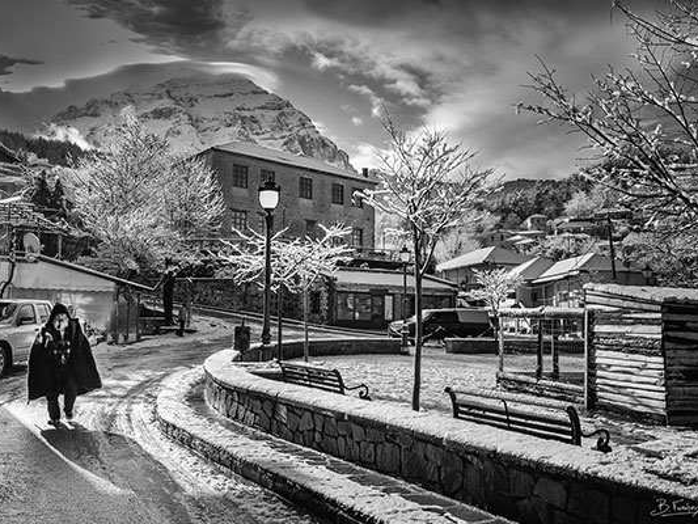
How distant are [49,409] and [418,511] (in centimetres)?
681

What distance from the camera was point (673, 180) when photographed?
205 inches

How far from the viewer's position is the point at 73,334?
942cm

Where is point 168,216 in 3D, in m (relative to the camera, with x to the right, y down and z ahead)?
(-13.14, -3.29, 42.60)

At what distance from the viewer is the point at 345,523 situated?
15.8 ft

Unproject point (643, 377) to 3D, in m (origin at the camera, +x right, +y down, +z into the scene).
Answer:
(5.00, 1.96, 9.87)

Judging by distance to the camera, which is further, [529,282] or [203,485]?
[529,282]

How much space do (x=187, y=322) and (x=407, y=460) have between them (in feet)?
89.4

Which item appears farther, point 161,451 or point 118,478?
point 161,451

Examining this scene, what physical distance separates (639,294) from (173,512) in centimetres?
815

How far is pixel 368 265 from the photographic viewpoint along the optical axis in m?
49.7

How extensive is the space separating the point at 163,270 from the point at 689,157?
30.1m

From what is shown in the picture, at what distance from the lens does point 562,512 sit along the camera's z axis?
393cm

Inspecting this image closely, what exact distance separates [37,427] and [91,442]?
54.4 inches

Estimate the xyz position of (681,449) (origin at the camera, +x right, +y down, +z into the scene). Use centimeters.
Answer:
(243, 138, 426)

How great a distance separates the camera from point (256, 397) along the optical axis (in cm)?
801

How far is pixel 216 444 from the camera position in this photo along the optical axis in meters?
7.00

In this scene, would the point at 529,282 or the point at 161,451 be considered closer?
the point at 161,451

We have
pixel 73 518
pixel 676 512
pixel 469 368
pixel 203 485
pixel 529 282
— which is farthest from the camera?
pixel 529 282

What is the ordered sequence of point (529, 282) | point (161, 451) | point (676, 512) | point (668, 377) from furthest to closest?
point (529, 282) → point (668, 377) → point (161, 451) → point (676, 512)

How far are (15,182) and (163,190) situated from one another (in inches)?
1604

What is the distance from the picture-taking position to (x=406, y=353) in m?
23.8

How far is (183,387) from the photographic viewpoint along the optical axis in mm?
12097
